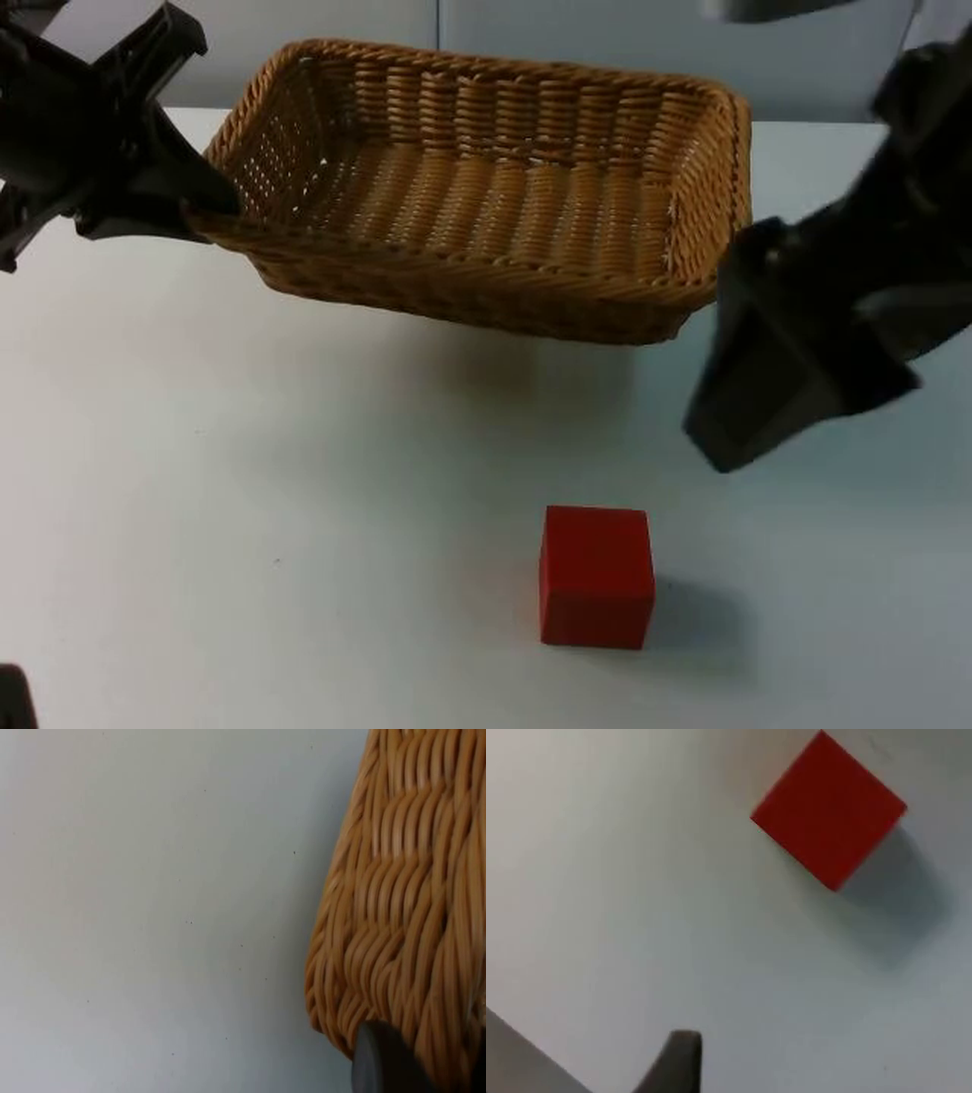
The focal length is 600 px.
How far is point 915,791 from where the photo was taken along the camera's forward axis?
30.6 centimetres

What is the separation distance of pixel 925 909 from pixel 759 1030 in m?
0.107

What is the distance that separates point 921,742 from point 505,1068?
527 mm

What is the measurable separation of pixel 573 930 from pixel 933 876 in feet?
0.632

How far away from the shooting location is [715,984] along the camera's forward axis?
0.326 meters

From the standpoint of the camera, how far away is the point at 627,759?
31.9 cm

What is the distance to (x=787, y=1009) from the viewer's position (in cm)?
32.3

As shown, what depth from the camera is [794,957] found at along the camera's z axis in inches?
12.59

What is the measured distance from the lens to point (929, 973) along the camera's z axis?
1.027 feet

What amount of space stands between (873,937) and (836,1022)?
0.162 feet

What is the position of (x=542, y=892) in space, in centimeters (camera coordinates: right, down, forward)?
(-10.2, -1.0, 33.1)

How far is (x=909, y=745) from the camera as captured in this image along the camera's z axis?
0.304 metres

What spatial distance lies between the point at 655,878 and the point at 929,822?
0.144 metres

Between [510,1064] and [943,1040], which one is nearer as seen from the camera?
[943,1040]

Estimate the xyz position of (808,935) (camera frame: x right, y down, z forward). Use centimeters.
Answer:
(4.2, 1.3, 31.8)

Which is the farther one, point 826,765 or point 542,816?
point 542,816

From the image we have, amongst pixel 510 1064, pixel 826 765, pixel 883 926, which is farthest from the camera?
pixel 510 1064

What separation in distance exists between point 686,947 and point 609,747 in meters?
0.114

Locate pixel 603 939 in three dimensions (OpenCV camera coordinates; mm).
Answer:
(-69, 15, 330)

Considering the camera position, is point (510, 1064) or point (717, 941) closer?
point (717, 941)

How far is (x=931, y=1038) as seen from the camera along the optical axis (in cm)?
31.6

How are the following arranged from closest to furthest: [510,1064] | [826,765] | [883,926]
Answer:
1. [826,765]
2. [883,926]
3. [510,1064]

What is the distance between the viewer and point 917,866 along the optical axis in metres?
0.309
